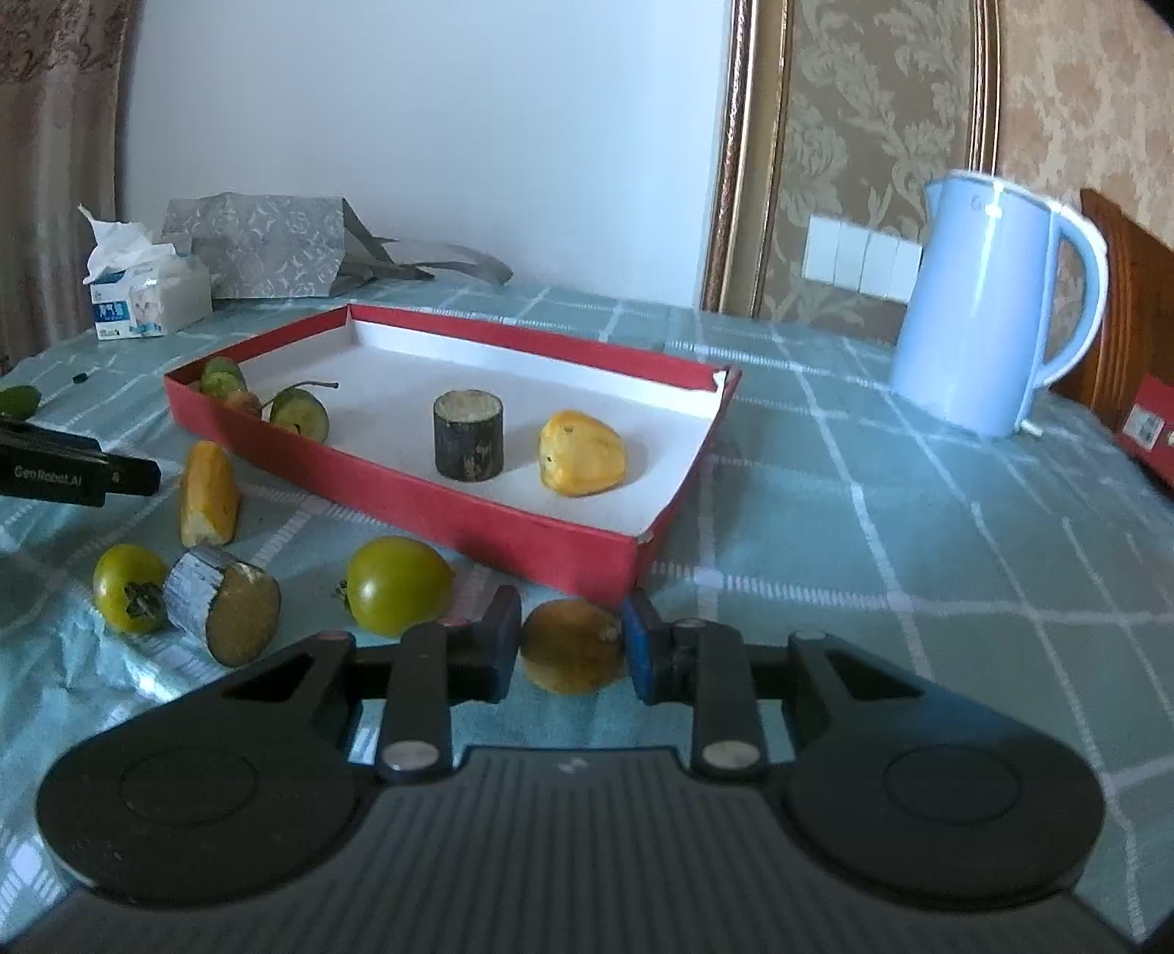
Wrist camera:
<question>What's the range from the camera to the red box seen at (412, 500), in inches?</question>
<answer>8.2 in</answer>
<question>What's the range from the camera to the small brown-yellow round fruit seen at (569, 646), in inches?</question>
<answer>5.0 in</answer>
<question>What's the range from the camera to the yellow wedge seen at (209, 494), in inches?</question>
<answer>7.8 in</answer>
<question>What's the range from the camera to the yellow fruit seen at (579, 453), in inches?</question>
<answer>10.0 in</answer>
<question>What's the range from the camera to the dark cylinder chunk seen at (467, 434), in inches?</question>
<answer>9.9 in</answer>
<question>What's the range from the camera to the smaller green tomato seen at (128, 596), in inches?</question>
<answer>5.5 in</answer>
